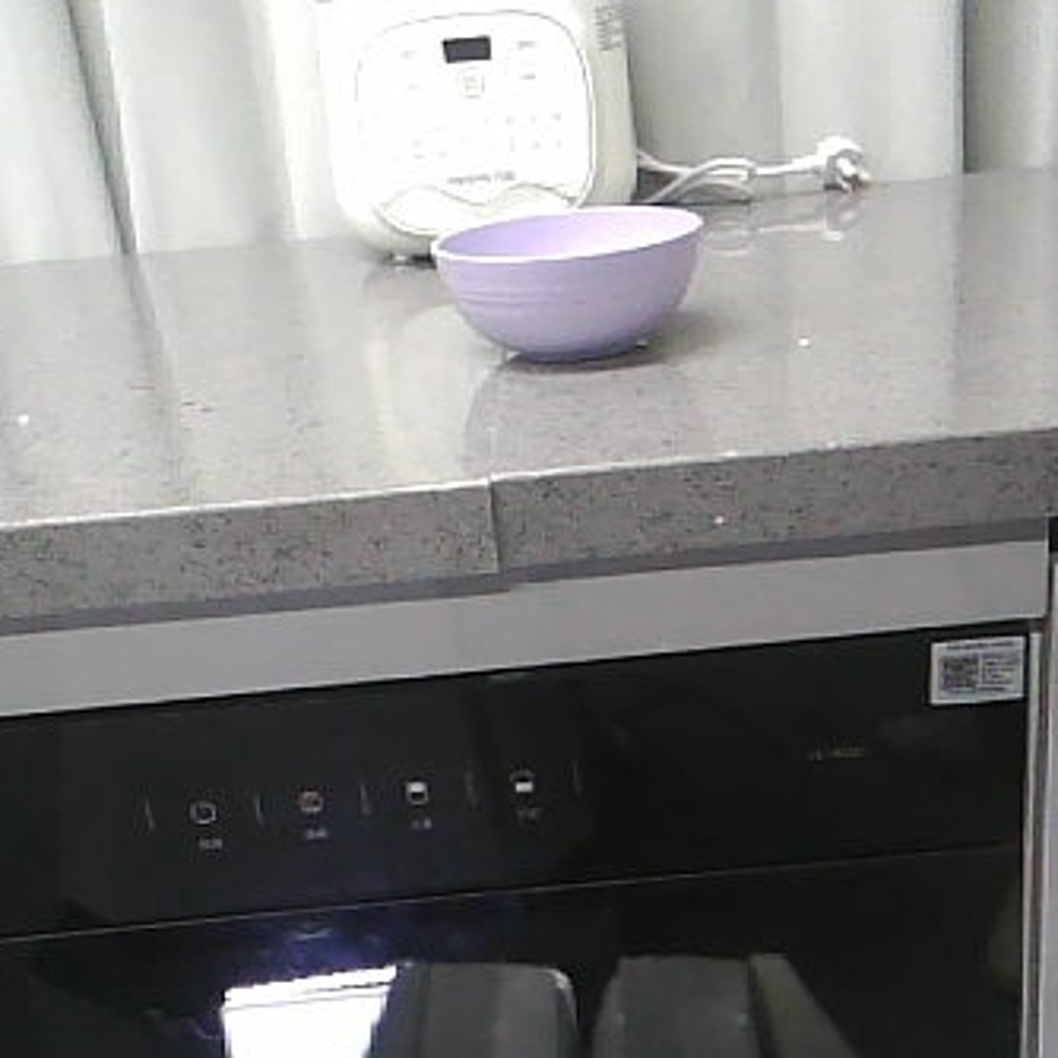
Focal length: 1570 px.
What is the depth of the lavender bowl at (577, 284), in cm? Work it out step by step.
Actual span: about 11.7 cm
Edges: (454, 300), (696, 270)
Apparent span = sqrt((696 - 454)^2 + (300 - 270)^2) = 244 px
Distance from the camera = focal length * actual span / apparent span = 1570 * 11.7 / 244 = 75.3 cm
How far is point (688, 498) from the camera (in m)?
0.625
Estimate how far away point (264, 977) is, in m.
0.731
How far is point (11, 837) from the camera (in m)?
0.700
